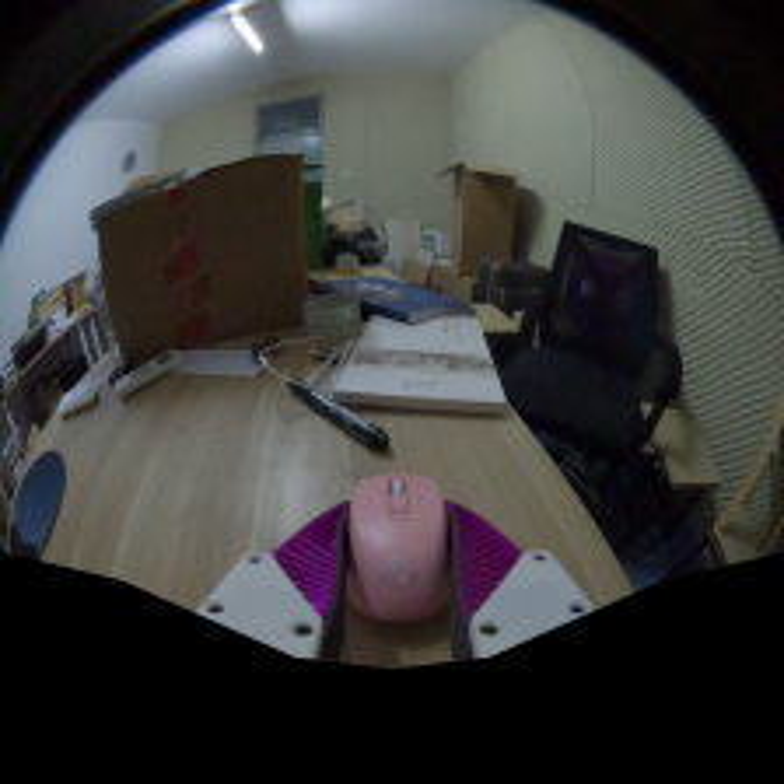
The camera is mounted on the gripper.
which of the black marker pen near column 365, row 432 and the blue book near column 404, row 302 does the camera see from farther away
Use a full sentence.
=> Ranking the black marker pen near column 365, row 432 and the blue book near column 404, row 302 by depth, the farther comes out as the blue book.
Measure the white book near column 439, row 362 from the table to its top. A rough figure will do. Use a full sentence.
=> As it sits, the white book near column 439, row 362 is 2 centimetres tall.
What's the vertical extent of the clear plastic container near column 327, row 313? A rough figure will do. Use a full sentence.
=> The clear plastic container near column 327, row 313 rises 5 centimetres from the table.
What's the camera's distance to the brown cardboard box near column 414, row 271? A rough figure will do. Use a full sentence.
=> The distance from the camera to the brown cardboard box near column 414, row 271 is 284 centimetres.
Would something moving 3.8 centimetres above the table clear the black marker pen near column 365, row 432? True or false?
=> true
